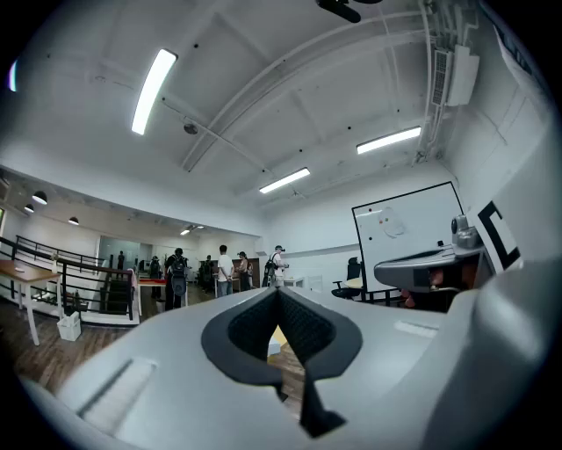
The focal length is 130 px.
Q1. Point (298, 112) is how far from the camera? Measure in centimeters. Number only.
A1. 193

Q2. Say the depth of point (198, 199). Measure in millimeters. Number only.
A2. 3101

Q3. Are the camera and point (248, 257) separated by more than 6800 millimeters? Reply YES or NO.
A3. NO.

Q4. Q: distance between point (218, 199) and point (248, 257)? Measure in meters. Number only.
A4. 2.76

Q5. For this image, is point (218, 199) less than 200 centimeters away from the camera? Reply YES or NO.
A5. NO.

